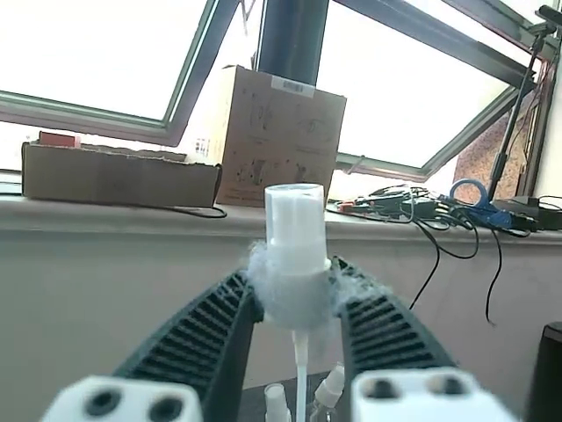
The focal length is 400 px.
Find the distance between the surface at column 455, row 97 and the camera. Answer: The scene depth at the surface at column 455, row 97 is 123.3 cm.
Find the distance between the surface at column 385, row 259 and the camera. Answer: The scene depth at the surface at column 385, row 259 is 70.2 cm.
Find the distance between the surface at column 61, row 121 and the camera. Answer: The scene depth at the surface at column 61, row 121 is 78.3 cm.
